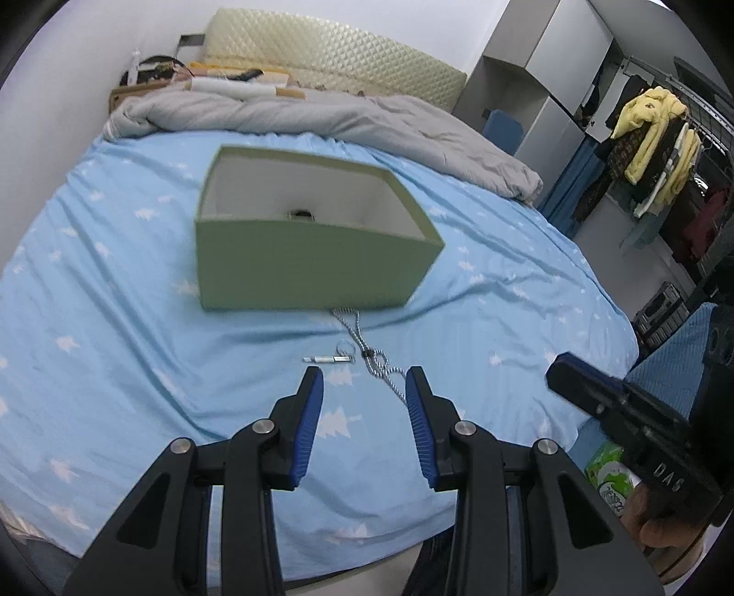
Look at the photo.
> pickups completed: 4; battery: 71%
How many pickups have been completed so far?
4 pickups
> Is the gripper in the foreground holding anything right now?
No, its two jaws are apart with nothing held between them.
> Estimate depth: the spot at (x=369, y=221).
I'd say 42.5 cm.
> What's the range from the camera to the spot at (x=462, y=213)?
Roughly 62.1 cm from the viewpoint.
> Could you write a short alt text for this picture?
A robot gripper faces a bed with a light blue patterned sheet, where an open green box sits near a thin cord and a small silver object.
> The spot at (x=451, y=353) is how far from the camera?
Close to 32.7 cm.
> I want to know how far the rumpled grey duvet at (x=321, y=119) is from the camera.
Approximately 64.2 cm.
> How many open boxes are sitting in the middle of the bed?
There is one open box in the middle of the bed.
